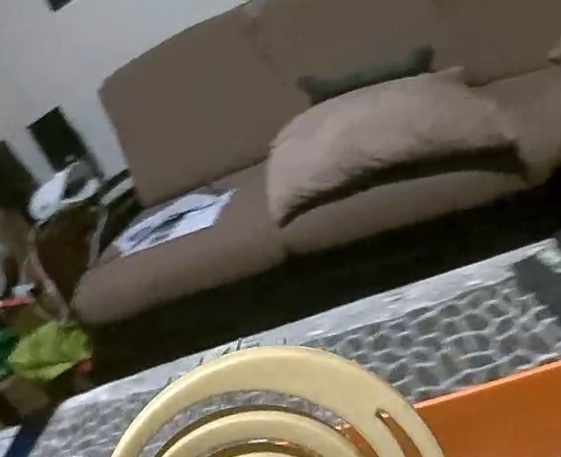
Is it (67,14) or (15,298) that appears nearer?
(15,298)

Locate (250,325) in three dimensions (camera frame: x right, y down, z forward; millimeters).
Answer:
(-73, 235, 1194)

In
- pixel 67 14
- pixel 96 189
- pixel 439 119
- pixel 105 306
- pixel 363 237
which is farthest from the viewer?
pixel 67 14

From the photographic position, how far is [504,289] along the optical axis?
1.713ft

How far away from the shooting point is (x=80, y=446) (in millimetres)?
595

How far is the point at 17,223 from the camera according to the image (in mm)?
1757

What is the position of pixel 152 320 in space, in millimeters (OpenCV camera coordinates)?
(-330, 230, 1233)

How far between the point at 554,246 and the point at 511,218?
0.479 metres

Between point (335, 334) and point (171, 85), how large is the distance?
1.272 m

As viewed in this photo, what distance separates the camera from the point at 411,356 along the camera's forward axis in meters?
0.494

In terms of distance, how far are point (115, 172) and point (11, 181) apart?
407mm

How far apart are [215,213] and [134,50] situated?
0.861 metres

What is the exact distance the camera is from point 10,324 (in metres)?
1.439

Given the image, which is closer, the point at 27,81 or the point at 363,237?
the point at 363,237

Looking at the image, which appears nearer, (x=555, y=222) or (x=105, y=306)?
(x=555, y=222)

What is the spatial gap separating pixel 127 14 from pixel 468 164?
52.36 inches

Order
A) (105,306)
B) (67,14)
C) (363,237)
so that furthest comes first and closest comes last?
(67,14), (105,306), (363,237)

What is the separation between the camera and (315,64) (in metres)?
1.494

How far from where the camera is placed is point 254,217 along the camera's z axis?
44.88 inches

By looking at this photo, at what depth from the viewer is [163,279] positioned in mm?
1156

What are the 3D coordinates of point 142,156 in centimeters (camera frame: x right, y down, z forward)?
(-47.6, -26.1, 167.8)

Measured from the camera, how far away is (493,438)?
0.301 metres

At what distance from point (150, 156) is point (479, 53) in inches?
44.17
